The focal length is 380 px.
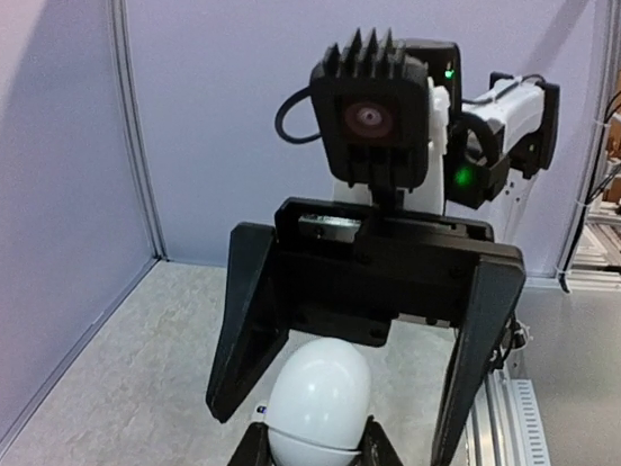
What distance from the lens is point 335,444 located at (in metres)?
0.074

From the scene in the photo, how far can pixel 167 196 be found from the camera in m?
0.909

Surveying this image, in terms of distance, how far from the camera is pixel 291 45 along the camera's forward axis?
685 mm

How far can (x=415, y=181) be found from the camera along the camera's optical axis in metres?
0.138

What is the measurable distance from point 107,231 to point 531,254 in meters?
0.974

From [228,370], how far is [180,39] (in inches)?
30.92

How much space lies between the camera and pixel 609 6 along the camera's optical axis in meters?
0.494

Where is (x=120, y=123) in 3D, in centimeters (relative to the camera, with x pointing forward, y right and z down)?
(79.6, -44.2, -25.7)

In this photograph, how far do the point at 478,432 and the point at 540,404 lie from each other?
12.9 cm

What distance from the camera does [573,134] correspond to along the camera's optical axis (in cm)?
64.4

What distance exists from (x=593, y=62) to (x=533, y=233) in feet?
1.311

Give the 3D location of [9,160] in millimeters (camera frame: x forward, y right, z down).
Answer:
(499, -504, -125)

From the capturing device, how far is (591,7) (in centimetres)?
51.3

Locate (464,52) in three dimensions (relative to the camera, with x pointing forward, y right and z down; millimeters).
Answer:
(626, 286, -340)

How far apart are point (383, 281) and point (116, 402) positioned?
57.8 centimetres

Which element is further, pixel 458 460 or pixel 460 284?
pixel 458 460

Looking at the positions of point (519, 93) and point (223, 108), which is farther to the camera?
point (223, 108)

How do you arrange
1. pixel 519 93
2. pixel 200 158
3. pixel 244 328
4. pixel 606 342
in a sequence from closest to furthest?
pixel 244 328, pixel 519 93, pixel 606 342, pixel 200 158

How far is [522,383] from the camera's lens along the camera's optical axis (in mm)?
545

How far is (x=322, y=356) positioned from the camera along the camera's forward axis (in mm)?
85

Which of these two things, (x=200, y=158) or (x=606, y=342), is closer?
(x=606, y=342)

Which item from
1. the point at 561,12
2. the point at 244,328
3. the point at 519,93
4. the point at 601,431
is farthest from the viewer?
the point at 561,12

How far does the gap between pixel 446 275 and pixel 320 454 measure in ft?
0.318
